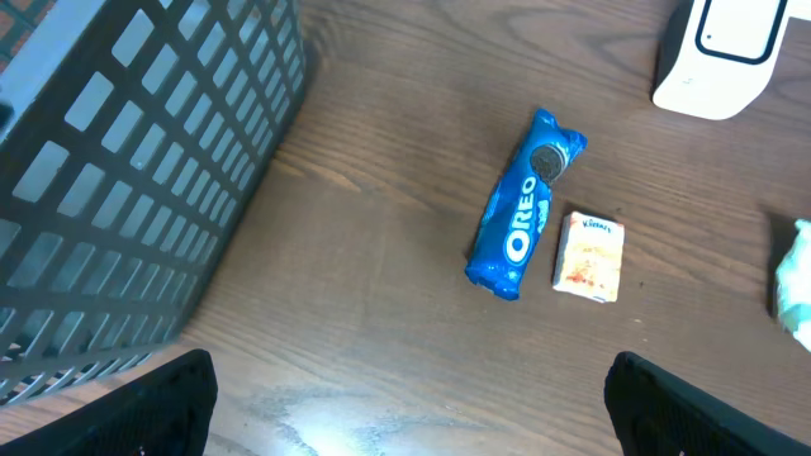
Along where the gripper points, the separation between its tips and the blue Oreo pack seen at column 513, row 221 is 10.9 in.
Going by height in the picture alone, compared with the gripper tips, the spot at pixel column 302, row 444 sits lower.
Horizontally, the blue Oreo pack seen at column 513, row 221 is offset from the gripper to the right.
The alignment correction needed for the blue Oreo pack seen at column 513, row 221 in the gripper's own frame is 3.9 in right and 3.5 in down.
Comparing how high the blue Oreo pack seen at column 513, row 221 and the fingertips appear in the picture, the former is higher.
